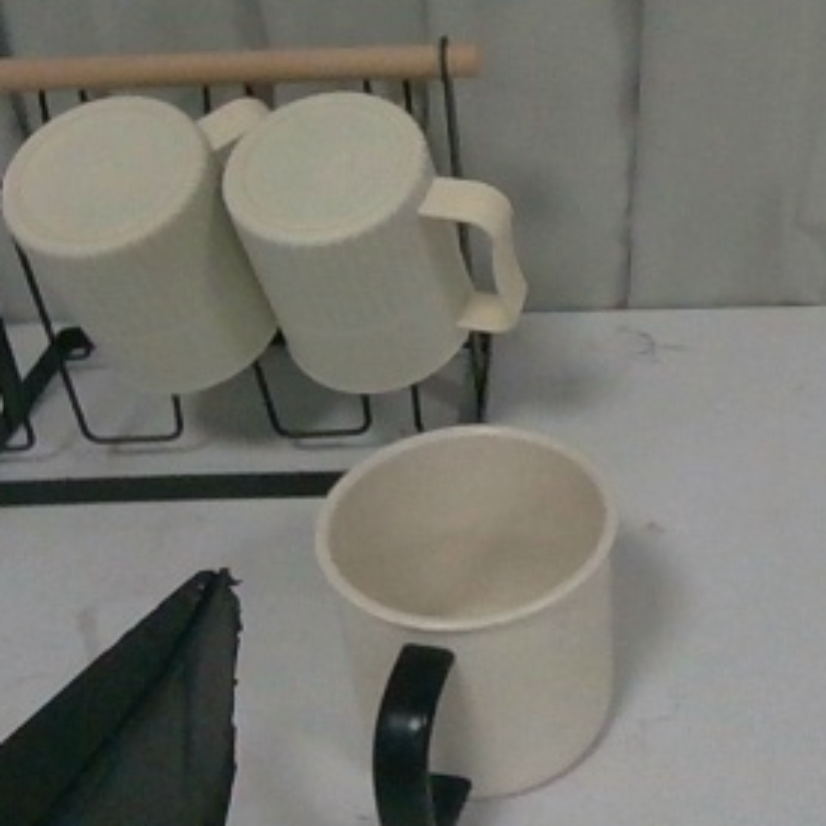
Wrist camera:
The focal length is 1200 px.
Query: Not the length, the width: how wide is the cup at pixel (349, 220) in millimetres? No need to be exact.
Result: ~89 mm.
